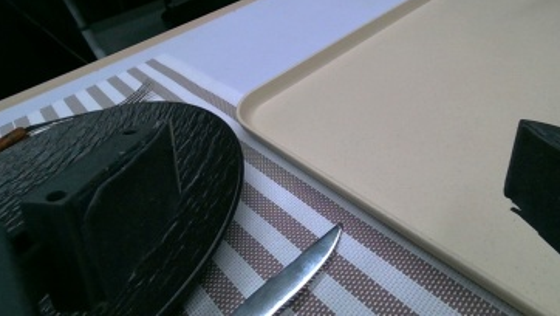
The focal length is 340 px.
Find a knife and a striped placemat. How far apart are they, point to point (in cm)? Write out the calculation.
Knife: pixel (271, 296), depth ≈ 15.3 cm
Striped placemat: pixel (381, 279), depth ≈ 15.3 cm
Offset across the image ≈ 5.1 cm
Depth offset = 15.3 − 15.3 = 0.0 cm
Total distance = √(offset across the image² + depth offset²) = √(5.1² + 0.0²) = 5.1 cm
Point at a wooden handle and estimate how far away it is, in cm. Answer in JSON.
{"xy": [19, 133], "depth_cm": 26.0}
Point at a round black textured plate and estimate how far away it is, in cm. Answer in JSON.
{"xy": [208, 149], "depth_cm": 21.9}
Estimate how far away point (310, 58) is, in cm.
30.7
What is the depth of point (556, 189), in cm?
7.5
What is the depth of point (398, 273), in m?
0.155
